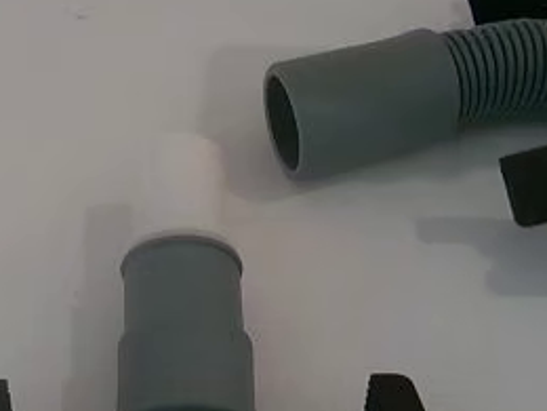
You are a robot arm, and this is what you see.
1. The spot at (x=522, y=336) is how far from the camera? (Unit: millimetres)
That's 174 mm.
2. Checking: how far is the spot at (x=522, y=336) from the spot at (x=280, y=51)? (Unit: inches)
approx 3.5 in
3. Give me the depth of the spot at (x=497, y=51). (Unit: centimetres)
The depth is 18.7 cm.
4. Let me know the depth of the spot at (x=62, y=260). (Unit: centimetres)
16.7 cm or so.
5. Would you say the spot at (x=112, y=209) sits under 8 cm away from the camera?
No.
